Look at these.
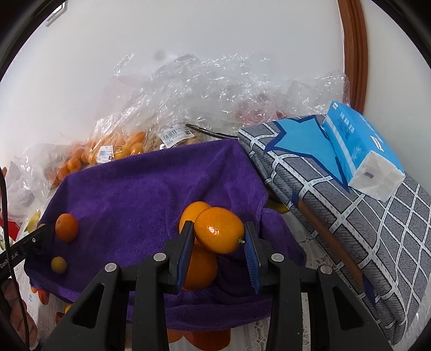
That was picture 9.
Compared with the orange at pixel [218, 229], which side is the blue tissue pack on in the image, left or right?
Right
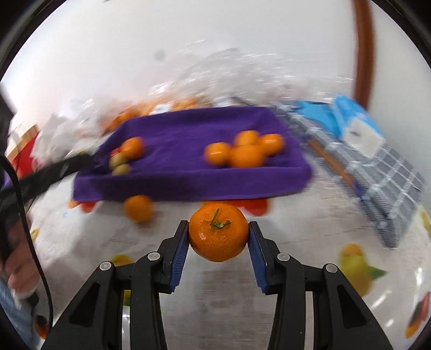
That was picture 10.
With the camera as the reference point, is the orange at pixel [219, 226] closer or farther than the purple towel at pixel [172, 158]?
Closer
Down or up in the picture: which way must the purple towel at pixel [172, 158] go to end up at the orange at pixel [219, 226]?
Down
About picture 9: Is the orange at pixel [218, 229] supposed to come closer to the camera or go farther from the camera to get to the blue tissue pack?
Farther
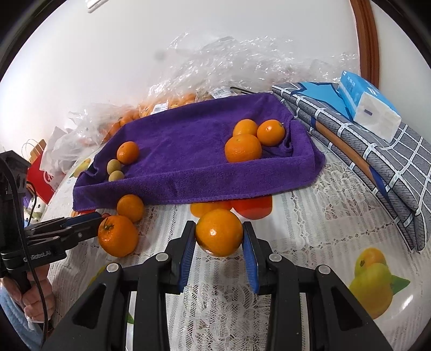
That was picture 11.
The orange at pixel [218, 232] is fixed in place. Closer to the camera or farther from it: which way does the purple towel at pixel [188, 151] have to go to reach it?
Closer
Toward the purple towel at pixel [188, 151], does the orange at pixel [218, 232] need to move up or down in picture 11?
Up
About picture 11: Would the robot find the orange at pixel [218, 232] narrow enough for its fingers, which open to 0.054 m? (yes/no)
Yes
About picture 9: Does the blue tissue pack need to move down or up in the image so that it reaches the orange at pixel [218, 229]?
Down
